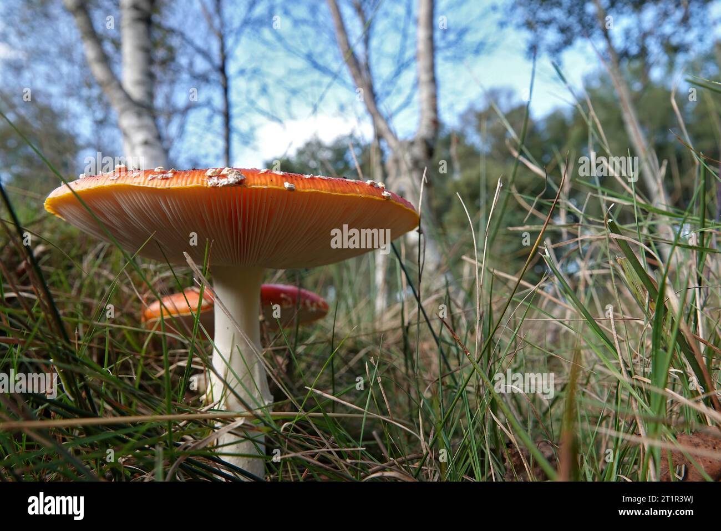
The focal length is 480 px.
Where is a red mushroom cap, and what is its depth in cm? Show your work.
Position in the image: (232, 214)
Endpoints: (45, 206), (417, 220)
Apparent size = sqrt((417 - 45)**2 + (220 - 206)**2) = 372 px
Real size ~ 13.5 cm
Distance = focal length * real size / apparent size = 480 * 13.5 / 372 = 17.4 cm
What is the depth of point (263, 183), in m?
0.156
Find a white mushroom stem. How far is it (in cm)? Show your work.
Position in the image: (238, 362)
Endpoints: (234, 266), (244, 469)
Apparent size = sqrt((244 - 234)**2 + (469 - 266)**2) = 203 px
Real size ~ 9.1 cm
Distance = focal length * real size / apparent size = 480 * 9.1 / 203 = 21.5 cm
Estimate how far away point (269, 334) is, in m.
0.298
